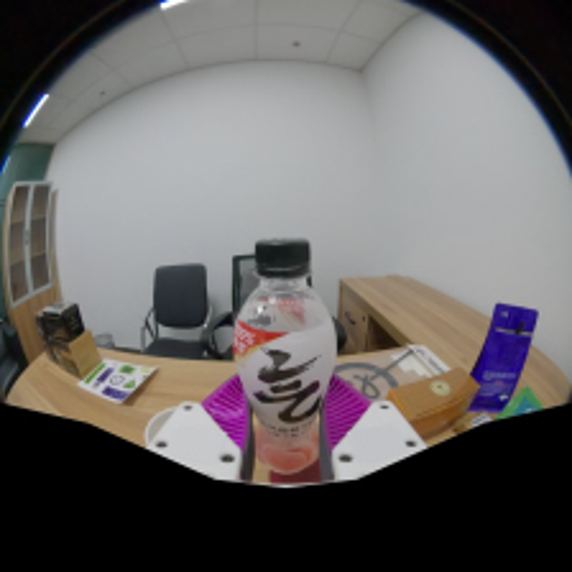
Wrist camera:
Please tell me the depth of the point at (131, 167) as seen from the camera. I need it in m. 1.25
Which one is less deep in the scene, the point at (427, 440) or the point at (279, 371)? point at (279, 371)
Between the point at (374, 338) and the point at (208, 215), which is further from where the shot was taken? point at (208, 215)
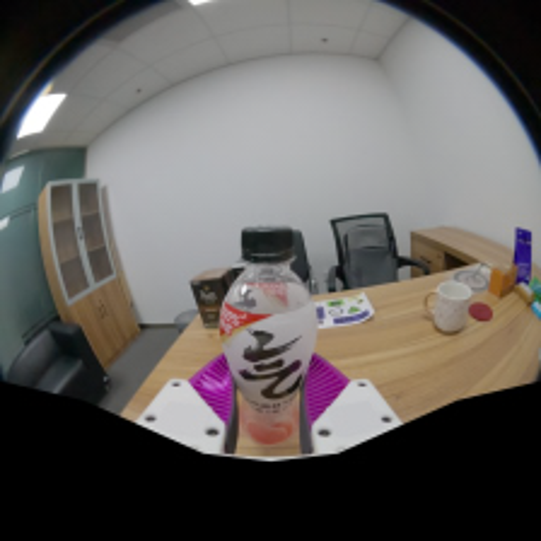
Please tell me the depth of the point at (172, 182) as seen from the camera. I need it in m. 1.63
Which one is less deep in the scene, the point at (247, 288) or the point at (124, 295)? point at (247, 288)
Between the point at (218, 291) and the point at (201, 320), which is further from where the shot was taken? point at (201, 320)
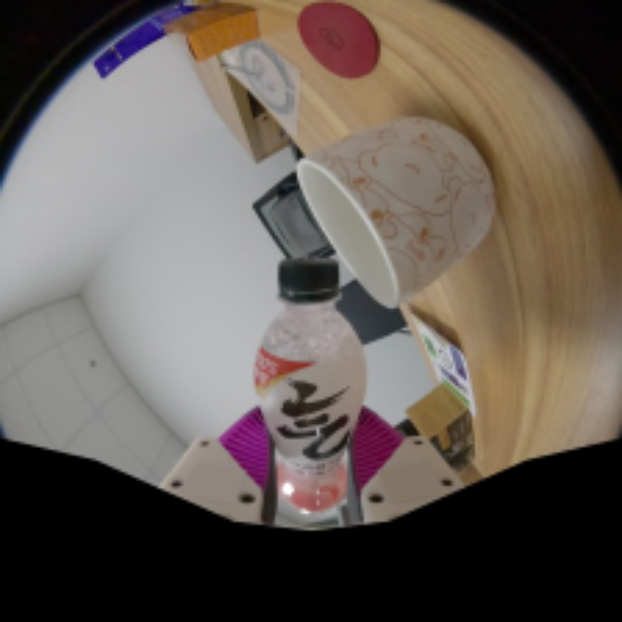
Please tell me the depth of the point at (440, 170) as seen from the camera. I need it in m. 0.07
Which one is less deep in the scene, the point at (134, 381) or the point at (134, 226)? point at (134, 226)
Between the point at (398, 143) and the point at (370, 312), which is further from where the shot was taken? point at (370, 312)
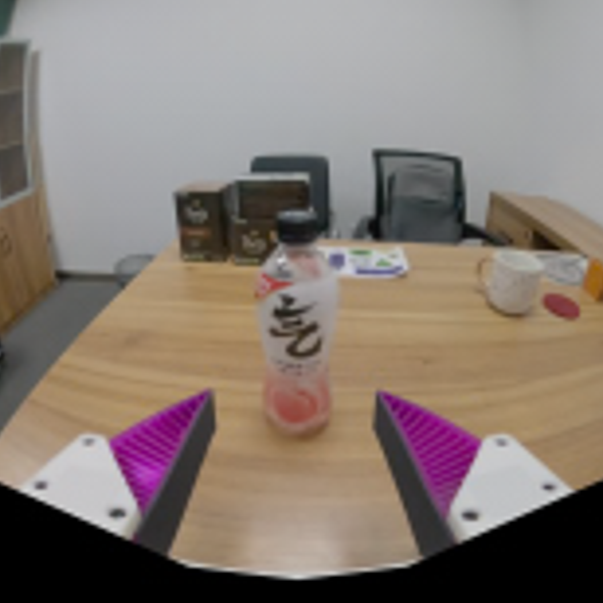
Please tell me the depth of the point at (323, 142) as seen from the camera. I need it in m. 1.64
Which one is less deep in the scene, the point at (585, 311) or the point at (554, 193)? point at (585, 311)
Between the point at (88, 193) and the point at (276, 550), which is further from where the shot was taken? point at (88, 193)
